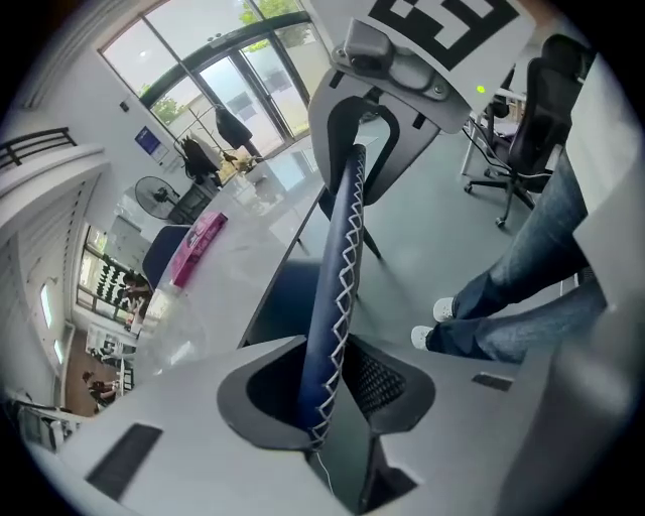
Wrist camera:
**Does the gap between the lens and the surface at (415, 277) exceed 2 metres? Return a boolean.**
false

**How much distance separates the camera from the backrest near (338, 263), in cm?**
Roughly 9 centimetres.

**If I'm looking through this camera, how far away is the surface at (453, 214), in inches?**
Around 36 inches.

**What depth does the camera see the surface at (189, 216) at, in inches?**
About 92 inches from the camera.

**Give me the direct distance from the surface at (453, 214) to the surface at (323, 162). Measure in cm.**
approx 128 centimetres

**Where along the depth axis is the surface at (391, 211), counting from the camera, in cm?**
I'd say 114 centimetres.

